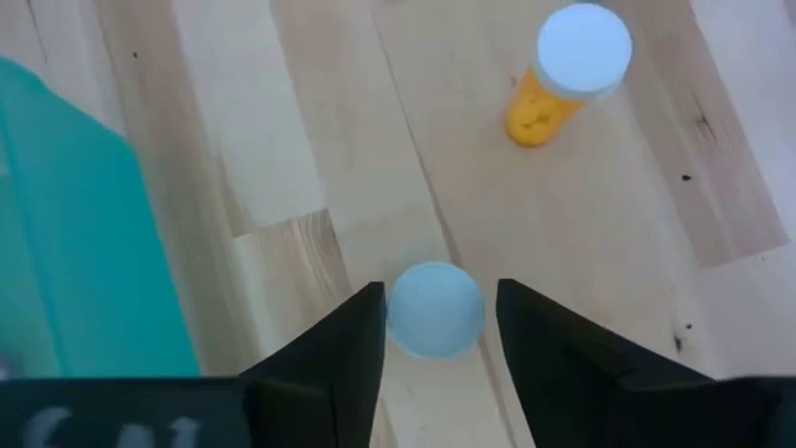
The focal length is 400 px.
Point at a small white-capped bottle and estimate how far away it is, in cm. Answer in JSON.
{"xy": [433, 310], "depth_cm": 10.7}
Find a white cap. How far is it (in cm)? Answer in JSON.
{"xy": [575, 69], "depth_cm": 11.3}
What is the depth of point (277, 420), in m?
0.041
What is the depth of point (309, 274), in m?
0.173
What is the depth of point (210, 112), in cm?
18.2
